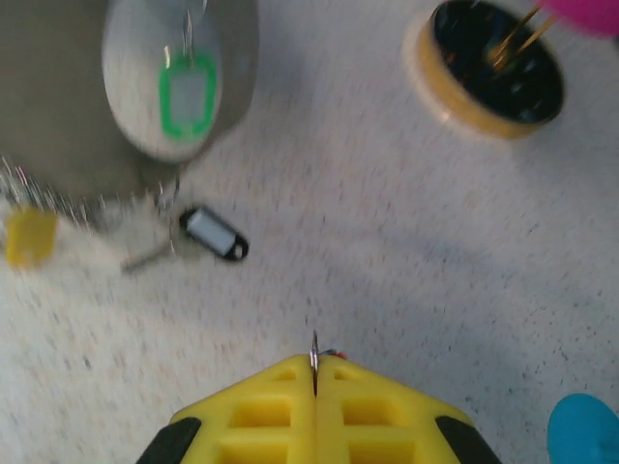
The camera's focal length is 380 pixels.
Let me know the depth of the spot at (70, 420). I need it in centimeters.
Approx. 19.3 cm

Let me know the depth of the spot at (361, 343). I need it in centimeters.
Approx. 24.9 cm

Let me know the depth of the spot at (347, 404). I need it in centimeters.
Approx. 7.1 cm

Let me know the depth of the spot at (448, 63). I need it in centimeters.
Approx. 33.5 cm

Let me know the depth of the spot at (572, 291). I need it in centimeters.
Approx. 31.4 cm

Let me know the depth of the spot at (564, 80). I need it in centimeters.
Approx. 37.5 cm

